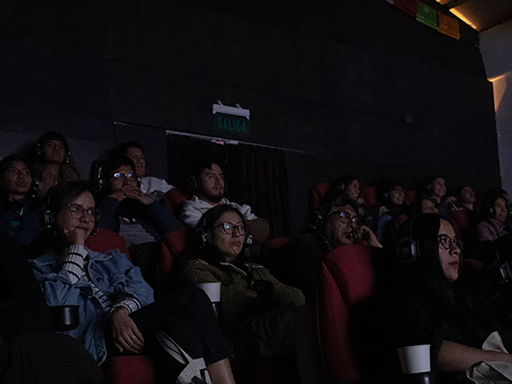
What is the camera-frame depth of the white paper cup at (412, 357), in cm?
163.0
